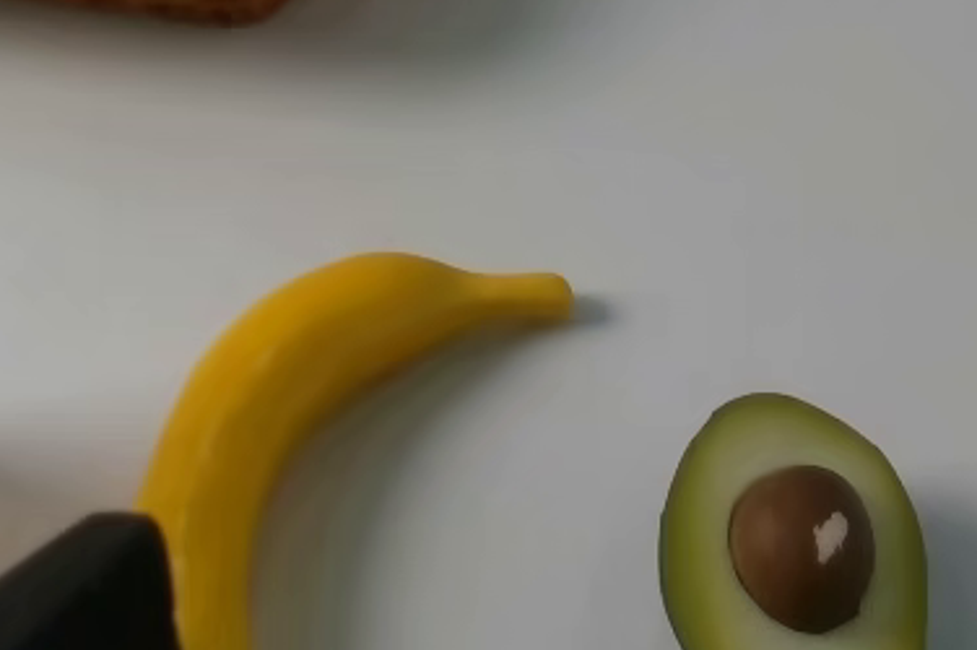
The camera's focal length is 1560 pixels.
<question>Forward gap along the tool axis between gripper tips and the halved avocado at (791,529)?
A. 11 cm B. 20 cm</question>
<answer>B</answer>
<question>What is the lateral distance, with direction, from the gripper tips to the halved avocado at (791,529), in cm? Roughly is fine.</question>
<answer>1 cm to the right</answer>
